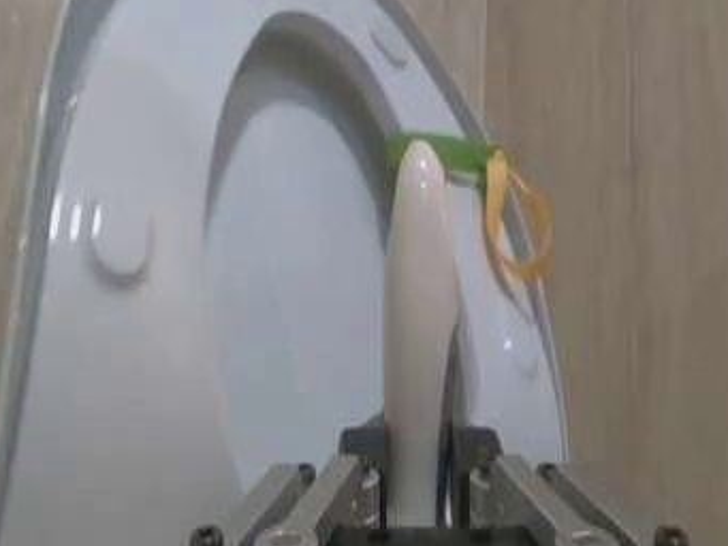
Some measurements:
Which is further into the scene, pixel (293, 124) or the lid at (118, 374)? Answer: Pixel (293, 124)
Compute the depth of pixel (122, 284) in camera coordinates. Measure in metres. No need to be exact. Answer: 0.37 m
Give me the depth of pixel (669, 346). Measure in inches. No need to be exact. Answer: 31 in
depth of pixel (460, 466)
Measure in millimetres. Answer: 180 mm
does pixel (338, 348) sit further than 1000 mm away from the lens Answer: No
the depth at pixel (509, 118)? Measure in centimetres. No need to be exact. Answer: 107 cm
